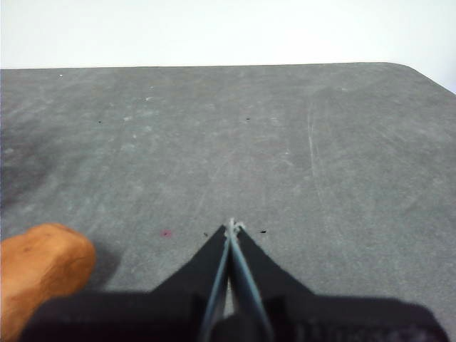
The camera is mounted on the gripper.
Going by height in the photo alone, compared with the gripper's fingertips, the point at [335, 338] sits lower.
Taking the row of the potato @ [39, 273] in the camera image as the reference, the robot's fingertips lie above it.
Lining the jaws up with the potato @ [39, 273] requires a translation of 0.119 metres to the left and 0.059 metres down.
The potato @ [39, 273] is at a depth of 0.198 metres.
